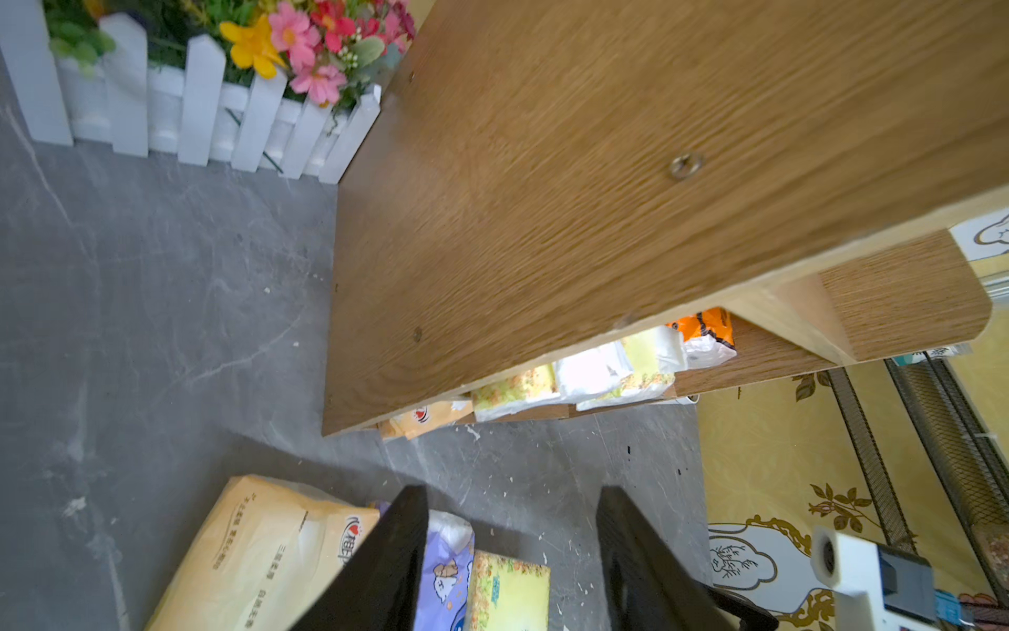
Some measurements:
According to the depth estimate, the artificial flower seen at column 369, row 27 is 254 mm from the camera.
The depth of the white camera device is 203 mm.
